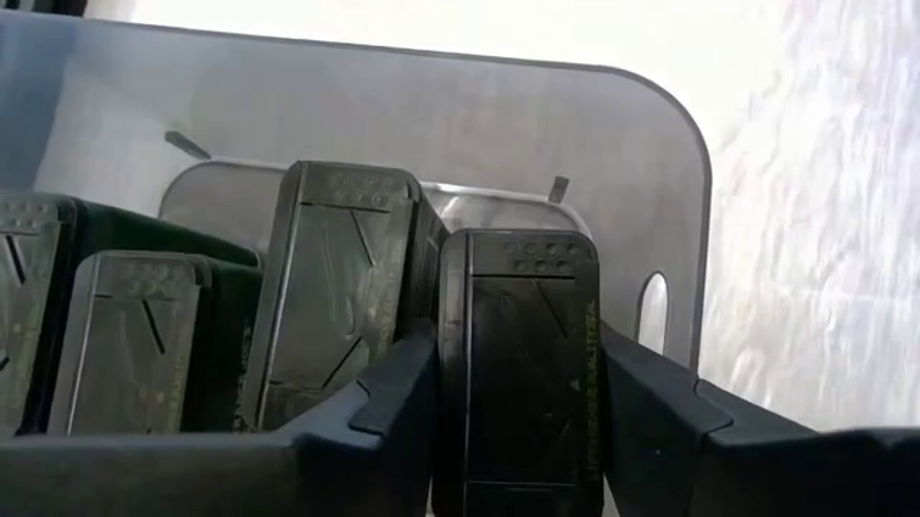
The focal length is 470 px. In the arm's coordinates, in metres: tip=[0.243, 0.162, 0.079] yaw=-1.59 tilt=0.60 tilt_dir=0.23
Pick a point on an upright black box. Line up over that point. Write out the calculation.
Upright black box: pixel (518, 375)
Going straight down, the gripper lands at: (507, 344)
Gap right in the picture ≈ 0.003 m
Gap up in the picture ≈ -0.007 m
Picture right, in the arm's axes = (cos(yaw), sin(yaw)) = (cos(-1.59), sin(-1.59)) = (-0.019, -1.000)
Picture up, in the arm's axes = (-sin(yaw), cos(yaw)) = (1.000, -0.019)
Move = gap right · picture right + gap up · picture up = 0.003 · (-0.019, -1.000) + (-0.007) · (1.000, -0.019) = (-0.007, -0.003) m
Target = tip + move = (0.243, 0.162) + (-0.007, -0.003) = (0.236, 0.159) m
Distance to move = √((-0.007)² + (-0.003)²) = 0.008 m
Lined up before moving (within 0.02 m)? 0.008 < 0.02, so yes
